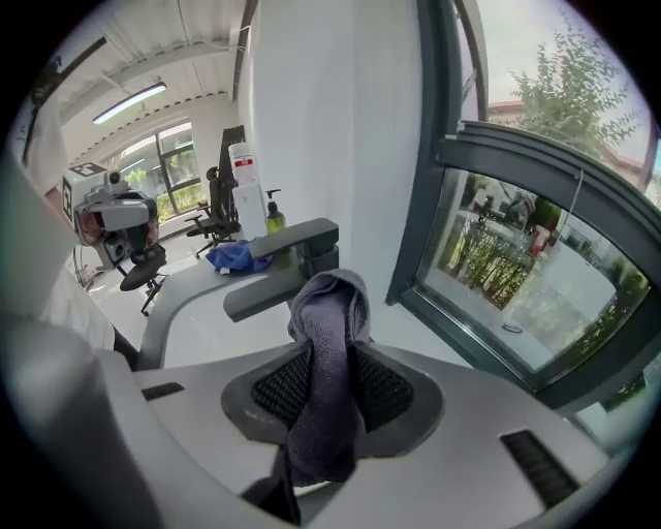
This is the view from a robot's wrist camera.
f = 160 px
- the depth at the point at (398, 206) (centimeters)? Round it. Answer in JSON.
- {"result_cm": 41}
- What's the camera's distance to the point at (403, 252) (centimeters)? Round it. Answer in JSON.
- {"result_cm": 53}
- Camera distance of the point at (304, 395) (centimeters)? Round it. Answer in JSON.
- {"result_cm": 9}
